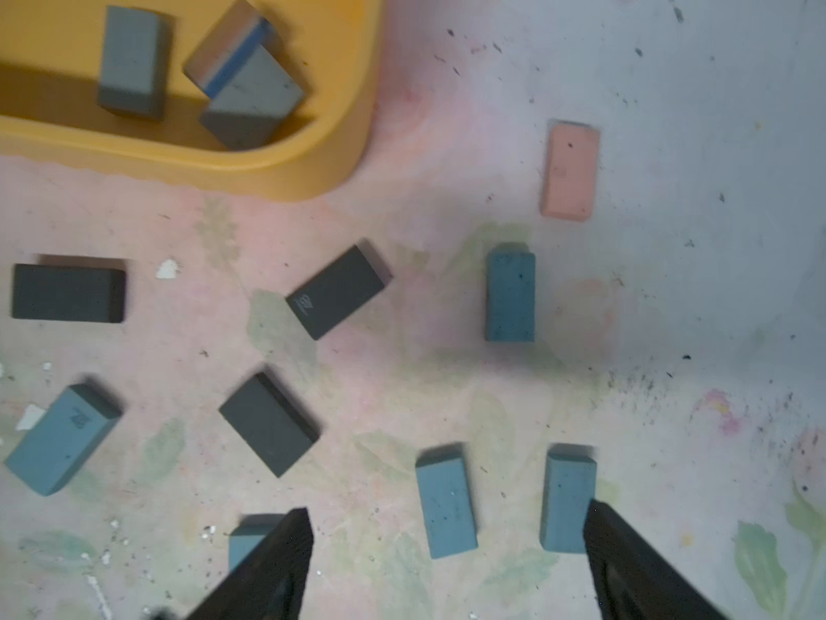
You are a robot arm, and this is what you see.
> What is the distance that the fingertips are from the shallow yellow storage box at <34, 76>?
approximately 27.5 cm
> In the wrist camera image, what side-to-side and up-down translation aligns the tool tip with the grey eraser at <261, 95>?
8.8 cm to the left / 10.3 cm up
> Please give the horizontal and the vertical move that line up the jaws with the grey-blue eraser at <137, 33>.
14.7 cm to the left / 12.8 cm up
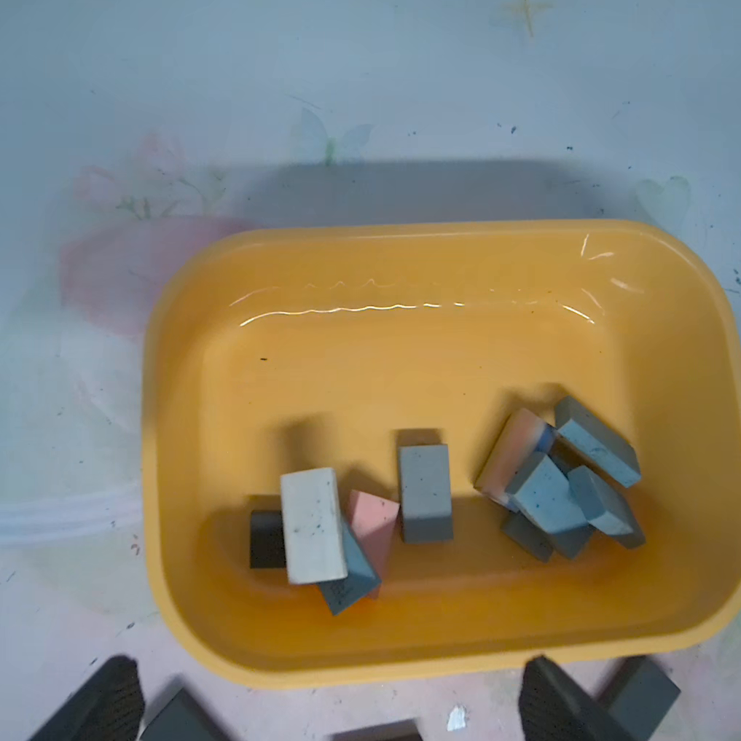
> What is the distance that the fingertips are from the grey eraser at <423, 463>?
approximately 15.0 cm
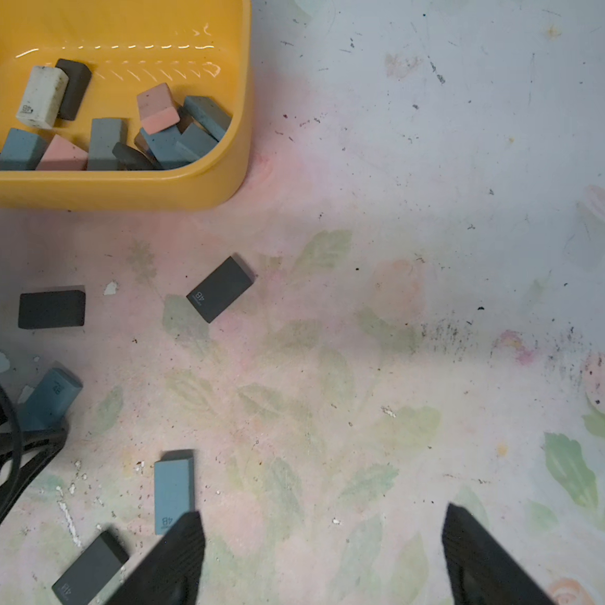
> What is the distance that the fingertips are from the blue eraser at <24, 148>?
approximately 33.5 cm
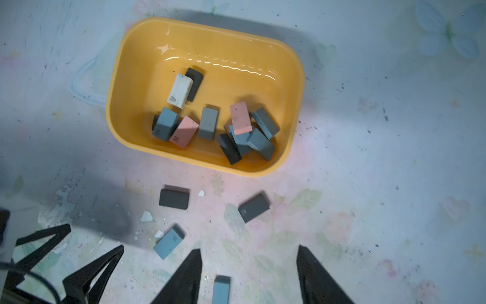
> What is the distance that the fingertips are from the blue-grey eraser at <265, 122>?
approximately 19.1 cm
